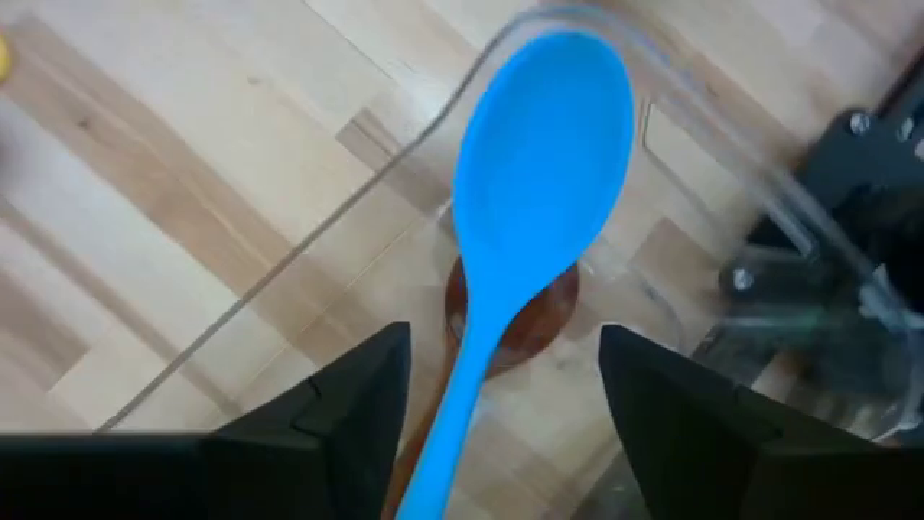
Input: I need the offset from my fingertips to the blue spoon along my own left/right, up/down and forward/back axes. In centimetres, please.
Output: 1.8 cm to the right, 3.7 cm up, 6.8 cm forward
